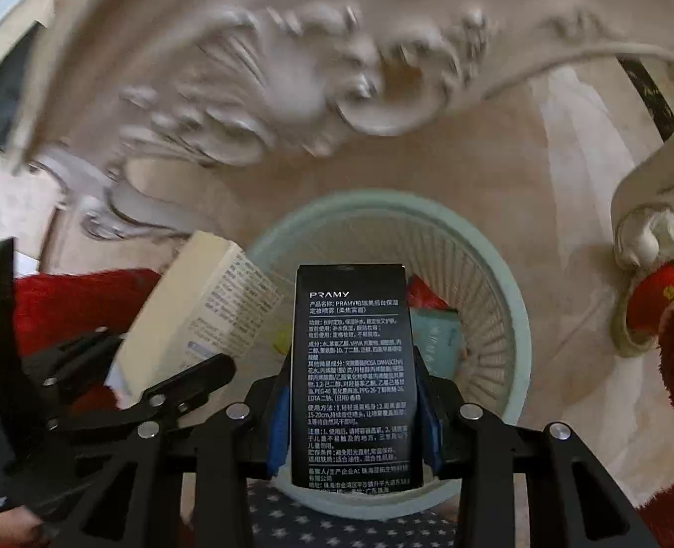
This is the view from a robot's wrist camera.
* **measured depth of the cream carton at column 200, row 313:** 5 inches
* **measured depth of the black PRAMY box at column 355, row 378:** 4 inches
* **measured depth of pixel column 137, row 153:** 10 inches
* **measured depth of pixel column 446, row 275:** 11 inches
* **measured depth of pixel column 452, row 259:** 9 inches
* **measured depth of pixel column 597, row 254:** 13 inches
